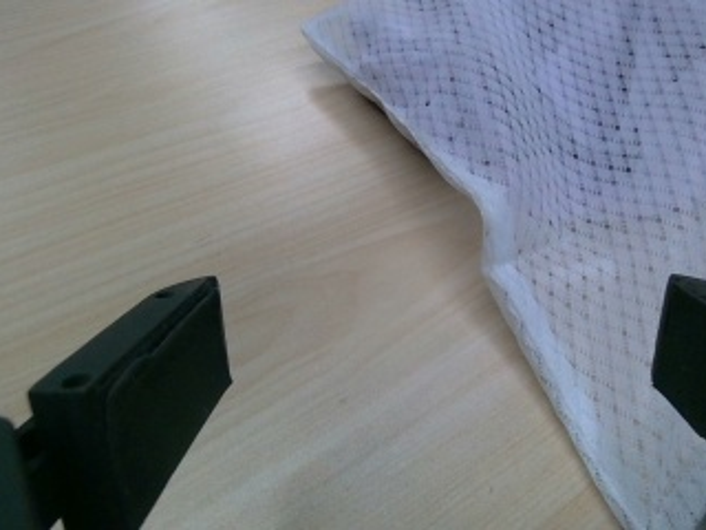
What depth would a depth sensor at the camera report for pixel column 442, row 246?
201 mm
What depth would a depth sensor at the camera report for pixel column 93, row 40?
290 mm
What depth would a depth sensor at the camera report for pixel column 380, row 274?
194 mm
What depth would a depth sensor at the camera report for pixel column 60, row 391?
60 mm
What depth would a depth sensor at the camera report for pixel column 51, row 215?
216 mm
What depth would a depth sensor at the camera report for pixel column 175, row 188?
223 mm
